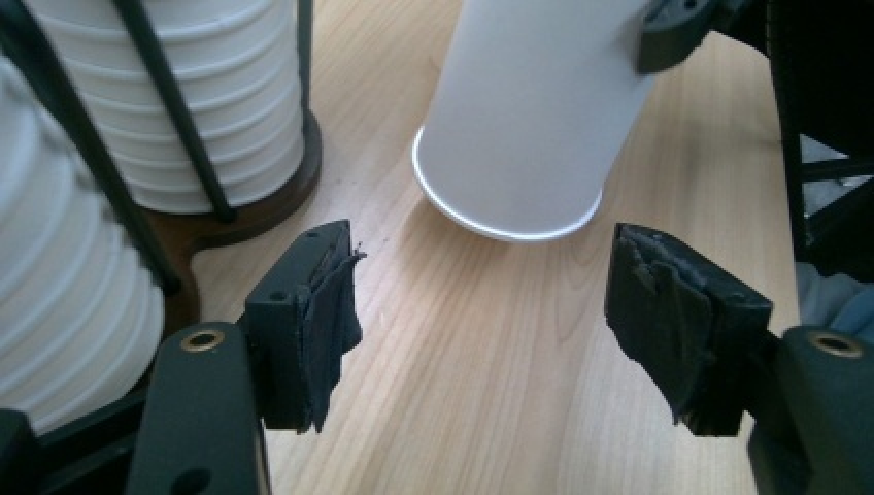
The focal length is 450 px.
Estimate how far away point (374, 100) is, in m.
0.265
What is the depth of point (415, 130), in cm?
25.9
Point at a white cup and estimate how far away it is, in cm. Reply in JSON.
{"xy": [541, 93], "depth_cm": 14.0}
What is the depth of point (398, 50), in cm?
29.4
